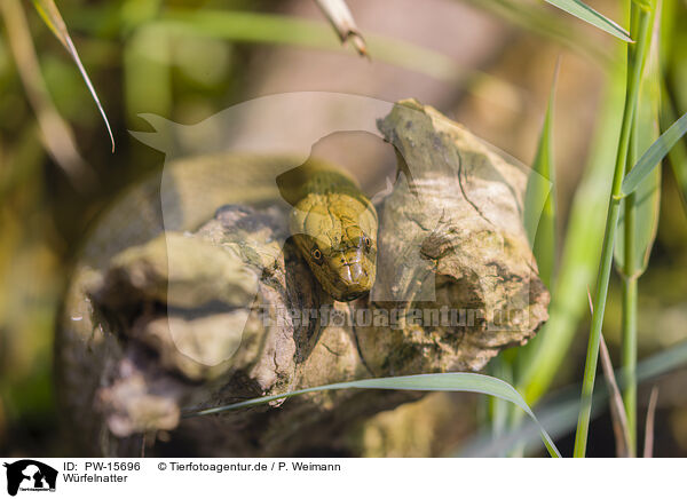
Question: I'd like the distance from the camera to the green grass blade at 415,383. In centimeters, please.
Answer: 16.5 cm

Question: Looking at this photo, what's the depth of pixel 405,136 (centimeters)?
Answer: 17.7 cm

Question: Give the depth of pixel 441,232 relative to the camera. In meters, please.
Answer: 0.168 m

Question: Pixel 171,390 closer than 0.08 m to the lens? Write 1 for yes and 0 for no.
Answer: 0

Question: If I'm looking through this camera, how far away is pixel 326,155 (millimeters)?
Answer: 195 mm

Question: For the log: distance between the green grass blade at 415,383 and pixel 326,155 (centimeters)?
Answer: 8.0 cm

